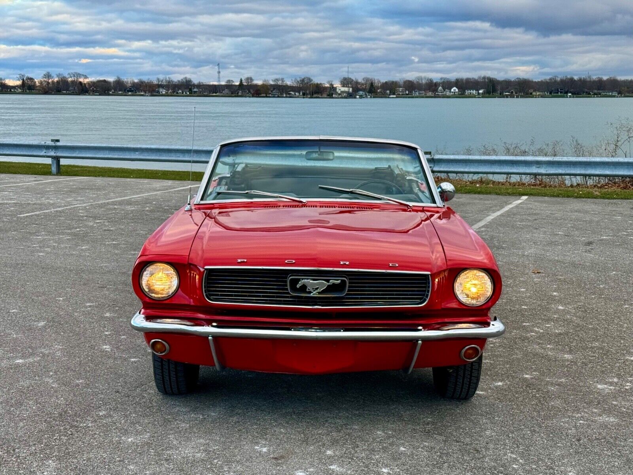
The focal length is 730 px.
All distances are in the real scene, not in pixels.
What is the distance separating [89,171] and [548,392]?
15.8 m

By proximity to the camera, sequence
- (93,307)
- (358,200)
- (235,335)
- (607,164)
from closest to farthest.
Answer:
1. (235,335)
2. (358,200)
3. (93,307)
4. (607,164)

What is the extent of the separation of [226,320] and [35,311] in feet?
9.17

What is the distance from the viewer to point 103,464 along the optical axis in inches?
127

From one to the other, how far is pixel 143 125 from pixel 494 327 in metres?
53.1

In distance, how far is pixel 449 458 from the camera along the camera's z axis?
131 inches

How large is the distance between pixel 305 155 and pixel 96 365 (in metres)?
1.99

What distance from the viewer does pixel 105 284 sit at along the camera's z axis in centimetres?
664

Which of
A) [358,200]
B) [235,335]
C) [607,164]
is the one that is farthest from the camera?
[607,164]

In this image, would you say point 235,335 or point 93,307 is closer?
point 235,335

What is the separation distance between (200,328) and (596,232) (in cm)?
731

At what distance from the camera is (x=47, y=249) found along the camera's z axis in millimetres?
8172

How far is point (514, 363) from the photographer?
4.68m

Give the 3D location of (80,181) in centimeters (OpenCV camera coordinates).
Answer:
(-504, -121, 1567)

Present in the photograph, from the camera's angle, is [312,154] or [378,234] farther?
[312,154]

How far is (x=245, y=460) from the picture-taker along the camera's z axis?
3.29 metres

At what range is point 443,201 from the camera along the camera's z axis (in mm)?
5199

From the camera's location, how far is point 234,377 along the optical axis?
4.41 metres

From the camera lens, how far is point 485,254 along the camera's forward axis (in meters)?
3.78

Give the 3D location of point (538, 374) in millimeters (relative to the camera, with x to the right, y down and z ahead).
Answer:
(1351, 835, 4461)

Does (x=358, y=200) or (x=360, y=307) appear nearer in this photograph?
(x=360, y=307)

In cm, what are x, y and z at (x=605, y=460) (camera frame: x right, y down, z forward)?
(131, 101, 332)

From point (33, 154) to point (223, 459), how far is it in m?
15.5
